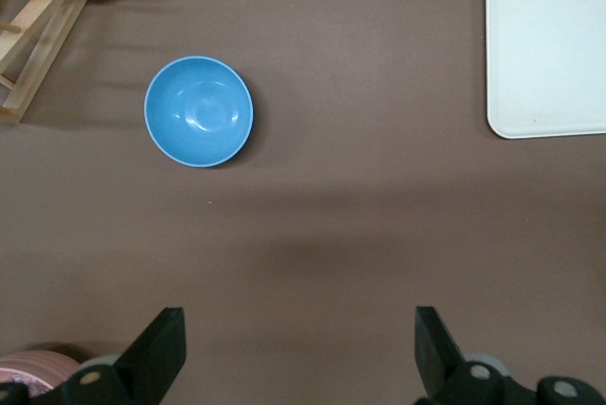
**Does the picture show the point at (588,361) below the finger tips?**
Yes

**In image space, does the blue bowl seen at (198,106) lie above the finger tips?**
Yes

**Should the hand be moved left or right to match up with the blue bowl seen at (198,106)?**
Left

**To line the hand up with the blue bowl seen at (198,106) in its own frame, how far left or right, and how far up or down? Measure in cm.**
15.8 cm left; 11.0 cm up

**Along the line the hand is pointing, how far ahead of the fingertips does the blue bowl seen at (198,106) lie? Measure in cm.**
35.9 cm

